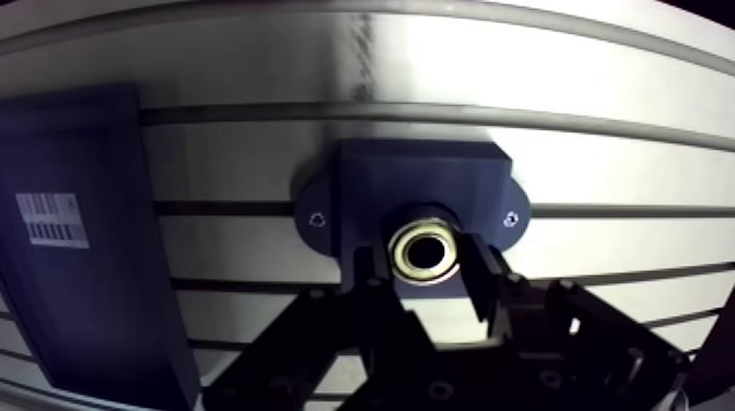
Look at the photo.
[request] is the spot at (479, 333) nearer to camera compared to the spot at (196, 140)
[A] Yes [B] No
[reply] [B]
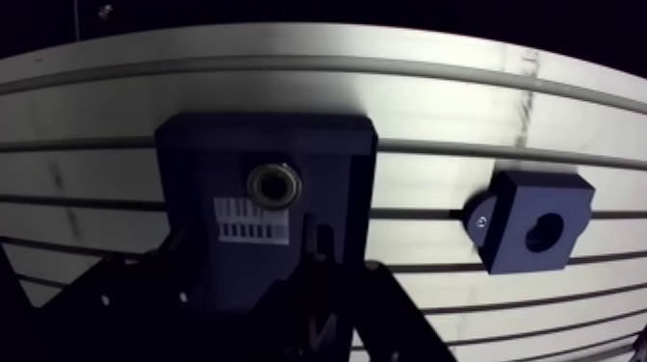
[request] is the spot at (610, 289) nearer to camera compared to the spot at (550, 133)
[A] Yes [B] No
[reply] [B]
